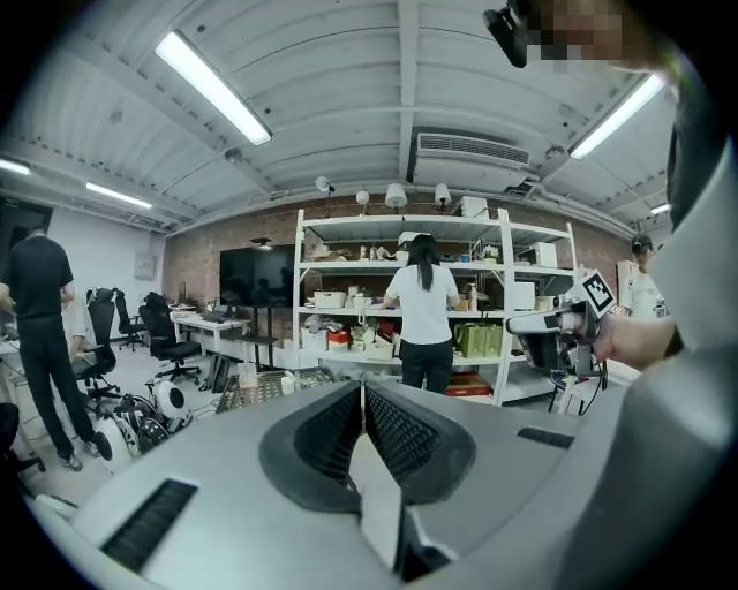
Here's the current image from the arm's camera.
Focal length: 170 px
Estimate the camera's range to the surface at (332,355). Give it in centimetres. Roughly 154.6 centimetres from the viewpoint.
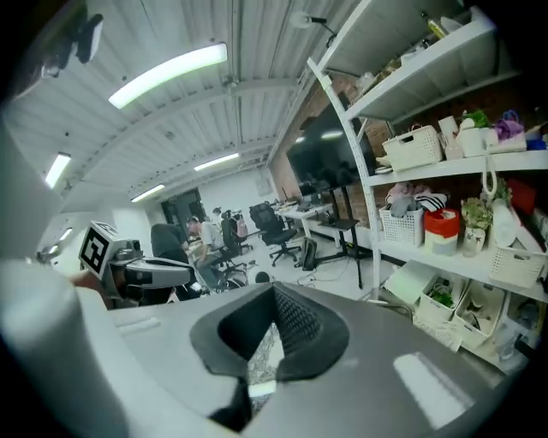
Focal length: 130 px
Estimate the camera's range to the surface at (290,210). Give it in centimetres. Roughly 290.8 centimetres from the viewpoint.
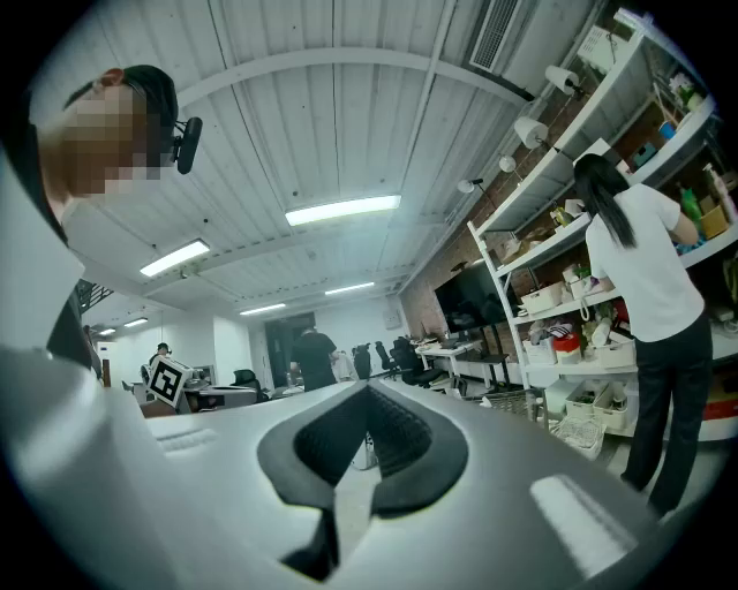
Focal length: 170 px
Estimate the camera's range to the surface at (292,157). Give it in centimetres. Roughly 131.6 centimetres from the viewpoint.
